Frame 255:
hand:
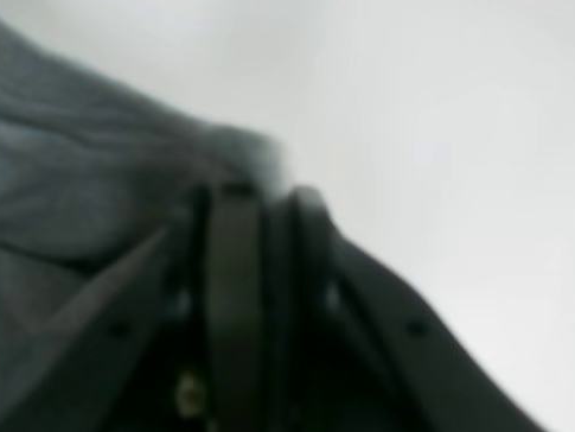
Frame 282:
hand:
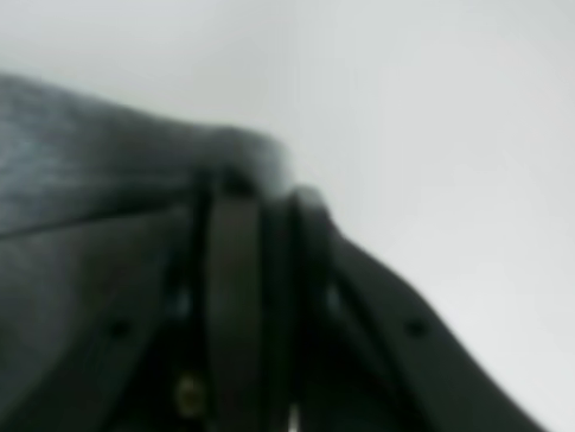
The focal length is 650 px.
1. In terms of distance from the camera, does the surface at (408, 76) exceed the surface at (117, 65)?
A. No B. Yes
B
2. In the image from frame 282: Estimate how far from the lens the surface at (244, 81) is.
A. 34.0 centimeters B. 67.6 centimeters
A
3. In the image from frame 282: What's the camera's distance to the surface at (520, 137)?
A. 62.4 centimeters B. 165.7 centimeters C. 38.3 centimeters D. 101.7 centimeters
C
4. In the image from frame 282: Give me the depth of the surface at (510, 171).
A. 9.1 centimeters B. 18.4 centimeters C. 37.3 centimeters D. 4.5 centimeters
C
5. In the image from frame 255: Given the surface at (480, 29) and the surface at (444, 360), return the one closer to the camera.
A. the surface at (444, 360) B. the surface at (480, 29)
A
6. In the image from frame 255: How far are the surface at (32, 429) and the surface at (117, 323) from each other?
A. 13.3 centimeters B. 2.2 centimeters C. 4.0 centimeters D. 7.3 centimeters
B
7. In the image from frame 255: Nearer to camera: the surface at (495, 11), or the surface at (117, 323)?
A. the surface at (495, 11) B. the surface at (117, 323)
B
